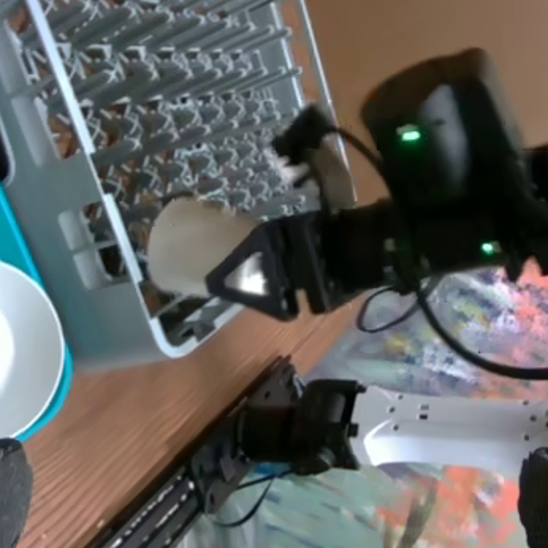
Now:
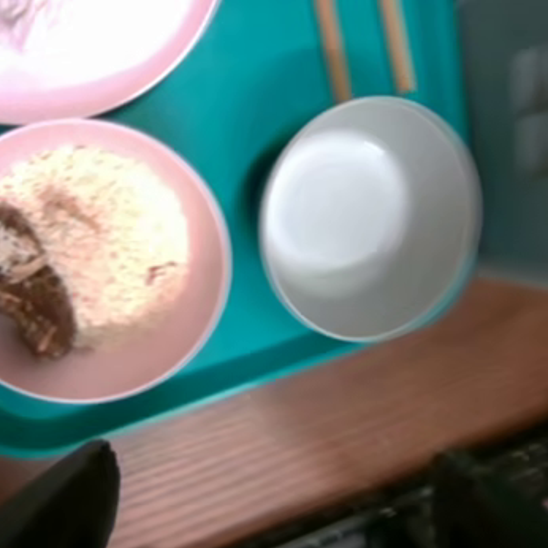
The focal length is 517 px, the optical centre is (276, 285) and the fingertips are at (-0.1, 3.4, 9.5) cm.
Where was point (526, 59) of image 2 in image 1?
[66, 218]
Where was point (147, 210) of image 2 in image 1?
out of view
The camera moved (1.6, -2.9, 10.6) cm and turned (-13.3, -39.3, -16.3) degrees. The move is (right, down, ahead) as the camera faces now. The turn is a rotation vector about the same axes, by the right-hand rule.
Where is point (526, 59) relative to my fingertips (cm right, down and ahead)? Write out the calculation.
Match in image 1: (66, 218)
Lens distortion: too large to triangulate
Depth by eye ≈ 25.1 cm
Right of the camera ≈ 12.3 cm
Down from the camera ≈ -11.1 cm
Offset = (right, down, depth) - fingertips = (12.3, -11.1, 25.1) - (-0.1, 3.4, 9.5) = (12.4, -14.5, 15.6) cm
Between the fingers? no
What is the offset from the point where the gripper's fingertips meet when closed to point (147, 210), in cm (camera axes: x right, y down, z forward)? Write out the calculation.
Match in image 1: out of view, so can't triangulate
Depth by eye ≈ 24.5 cm
Right of the camera = (x - centre x) * depth / focal length = (147 - 276) * 24.5 / 517 = -6.1 cm
Down from the camera = (y - centre y) * depth / focal length = (210 - 285) * 24.5 / 517 = -3.6 cm
Offset = (right, down, depth) - fingertips = (-6.1, -3.6, 24.5) - (-0.1, 3.4, 9.5) = (-6.0, -7.0, 15.0) cm
Between the fingers? no
